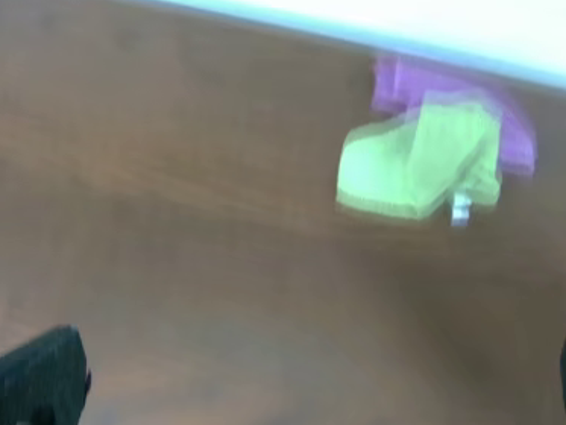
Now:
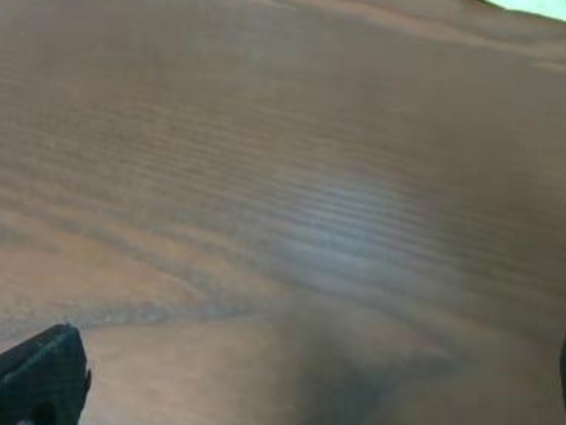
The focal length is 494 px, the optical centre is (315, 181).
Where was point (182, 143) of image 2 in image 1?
[186, 303]
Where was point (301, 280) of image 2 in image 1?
[245, 373]
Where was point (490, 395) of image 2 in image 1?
[326, 423]
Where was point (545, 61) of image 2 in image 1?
[375, 241]
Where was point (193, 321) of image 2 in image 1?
[196, 396]
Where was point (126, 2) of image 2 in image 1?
[149, 214]
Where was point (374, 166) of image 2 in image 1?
[281, 311]
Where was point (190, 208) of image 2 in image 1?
[192, 340]
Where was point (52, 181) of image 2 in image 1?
[123, 328]
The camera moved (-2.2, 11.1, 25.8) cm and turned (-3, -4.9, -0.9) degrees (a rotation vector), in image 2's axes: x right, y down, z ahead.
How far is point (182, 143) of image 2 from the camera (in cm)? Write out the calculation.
Match in image 1: (186, 303)
Lens distortion: small
Corrected for the turn = (186, 303) rotated by (3, 4.9, 0.9) degrees = (230, 272)
Disparity in y = 272 − 143 = 129 px
Pixels from centre = 272 − 181 = 91 px
Depth = (focal length × move down − pixels from centre × move ahead) ÷ disparity = (494 × 11.1 − 91 × 25.8) ÷ 129 = (5483.4 − 2347.8) ÷ 129 = 3135.6 ÷ 129 = 24.3 cm
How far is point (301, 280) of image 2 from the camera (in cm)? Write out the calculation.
Match in image 1: (245, 373)
Lens distortion: small
Corrected for the turn = (245, 373) rotated by (3, 4.9, 0.9) degrees = (286, 342)
Disparity in y = 342 − 280 = 62 px
Pixels from centre = 342 − 181 = 161 px
Depth = (focal length × move down − pixels from centre × move ahead) ÷ disparity = (494 × 11.1 − 161 × 25.8) ÷ 62 = (5483.4 − 4153.8) ÷ 62 = 1329.6 ÷ 62 = 21.4 cm
